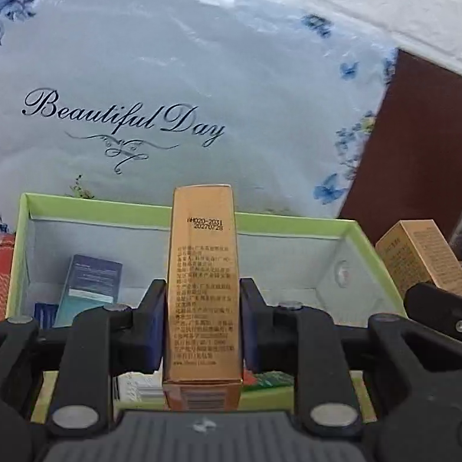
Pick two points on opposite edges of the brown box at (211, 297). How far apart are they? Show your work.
Physical size ≈ 2.1 cm
Edges: (167, 296), (238, 298)
Size in pixels = √((238 - 167)² + (298 - 296)²) = 71 px
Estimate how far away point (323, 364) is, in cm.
7.7
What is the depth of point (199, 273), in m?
0.14
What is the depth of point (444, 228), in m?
0.52
